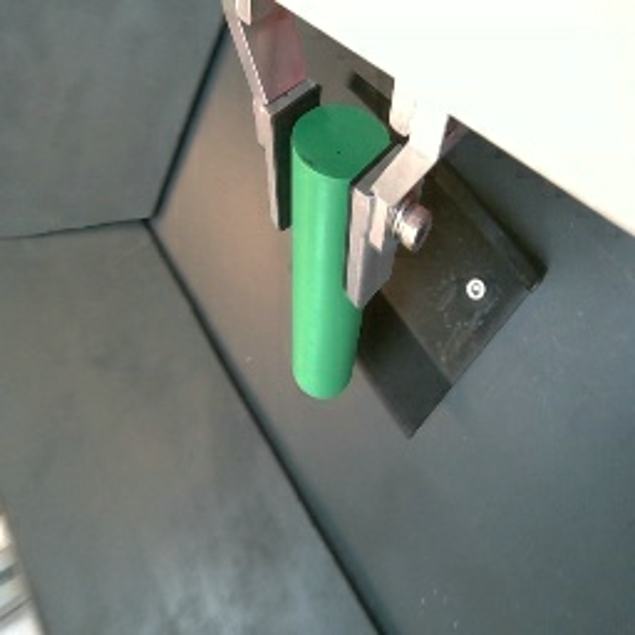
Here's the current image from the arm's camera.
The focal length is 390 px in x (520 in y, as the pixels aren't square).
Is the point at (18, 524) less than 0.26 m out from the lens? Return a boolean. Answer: False
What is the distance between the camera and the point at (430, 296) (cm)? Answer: The depth is 25.5 cm.
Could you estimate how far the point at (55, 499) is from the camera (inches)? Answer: About 12.9 in from the camera.
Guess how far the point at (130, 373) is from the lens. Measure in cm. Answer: That's 36.1 cm.
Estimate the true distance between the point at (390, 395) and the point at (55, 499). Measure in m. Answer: Close to 0.291 m.
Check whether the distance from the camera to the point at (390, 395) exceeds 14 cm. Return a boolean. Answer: True
